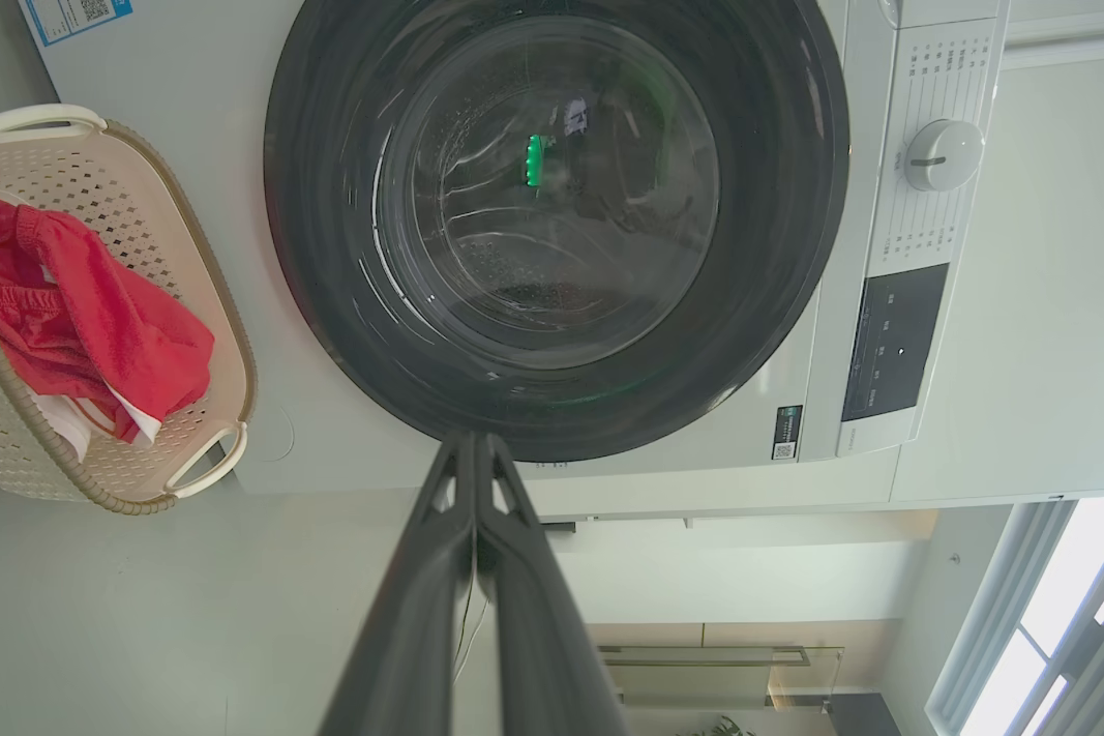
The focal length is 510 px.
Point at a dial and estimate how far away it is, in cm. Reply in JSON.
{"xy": [944, 155], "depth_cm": 39.6}
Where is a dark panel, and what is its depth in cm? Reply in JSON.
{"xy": [890, 342], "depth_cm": 46.7}
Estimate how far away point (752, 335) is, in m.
0.445
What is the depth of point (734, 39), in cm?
37.6
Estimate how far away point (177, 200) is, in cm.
43.8
